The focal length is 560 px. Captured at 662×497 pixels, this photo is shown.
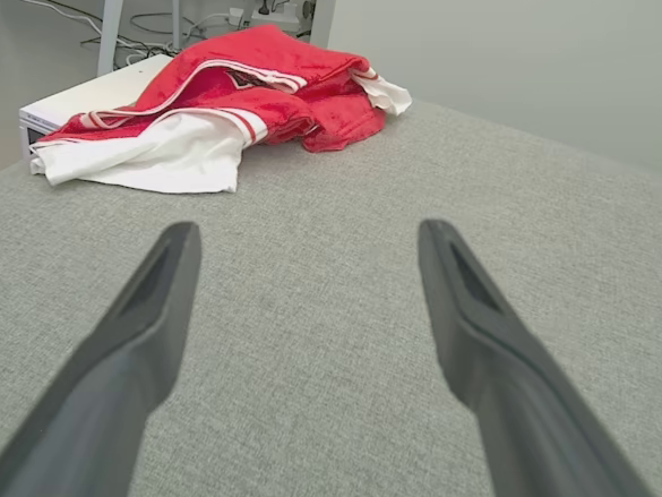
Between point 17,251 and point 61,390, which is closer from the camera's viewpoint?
point 61,390

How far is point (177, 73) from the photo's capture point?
0.393m

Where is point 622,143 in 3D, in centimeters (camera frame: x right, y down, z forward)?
(36.6, -13.4, 71.1)

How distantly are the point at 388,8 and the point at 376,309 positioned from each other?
587 mm

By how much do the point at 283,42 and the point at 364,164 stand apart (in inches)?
4.64

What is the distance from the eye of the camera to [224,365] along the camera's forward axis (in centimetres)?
24.9

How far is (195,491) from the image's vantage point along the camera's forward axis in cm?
21.2

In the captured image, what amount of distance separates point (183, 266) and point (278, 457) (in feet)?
0.508

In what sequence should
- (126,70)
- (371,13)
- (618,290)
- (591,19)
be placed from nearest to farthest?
1. (618,290)
2. (591,19)
3. (371,13)
4. (126,70)

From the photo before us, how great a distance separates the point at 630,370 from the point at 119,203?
0.286 meters

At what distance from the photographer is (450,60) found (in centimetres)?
74.6

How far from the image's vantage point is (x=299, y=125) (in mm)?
363

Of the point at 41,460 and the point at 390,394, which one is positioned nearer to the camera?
the point at 41,460

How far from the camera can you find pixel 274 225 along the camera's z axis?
12.66 inches

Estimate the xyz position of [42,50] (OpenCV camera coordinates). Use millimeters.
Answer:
(-777, -532, 1383)

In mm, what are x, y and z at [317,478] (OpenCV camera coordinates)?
(-6, 89, 222)

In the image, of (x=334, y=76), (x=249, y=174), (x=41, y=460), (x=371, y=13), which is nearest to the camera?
(x=41, y=460)

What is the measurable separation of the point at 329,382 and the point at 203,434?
5.9 cm

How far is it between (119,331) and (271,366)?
17.9 centimetres

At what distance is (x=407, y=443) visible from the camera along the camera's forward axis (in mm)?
237

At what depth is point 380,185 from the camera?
14.65 inches

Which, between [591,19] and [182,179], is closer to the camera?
[182,179]

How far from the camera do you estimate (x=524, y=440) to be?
0.226 feet
